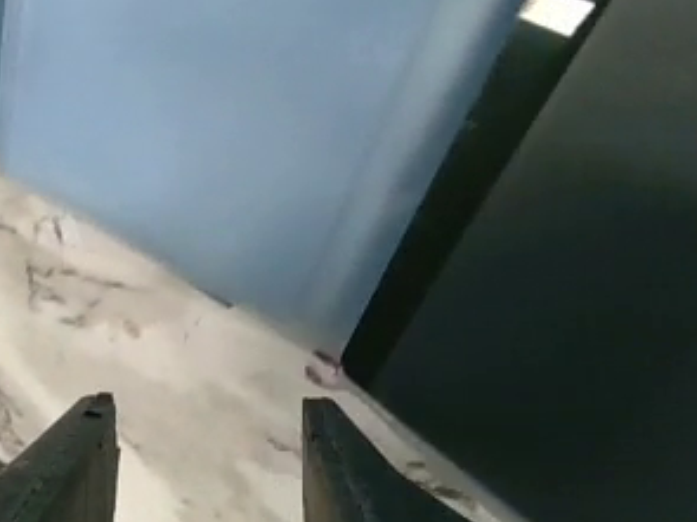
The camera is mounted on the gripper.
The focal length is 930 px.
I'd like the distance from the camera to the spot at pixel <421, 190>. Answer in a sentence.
The camera is 118 millimetres from the spot at pixel <421, 190>.
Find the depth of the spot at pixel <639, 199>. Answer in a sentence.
The spot at pixel <639, 199> sits about 101 millimetres away.
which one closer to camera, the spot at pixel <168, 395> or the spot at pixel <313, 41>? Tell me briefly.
The spot at pixel <313, 41>, I think.
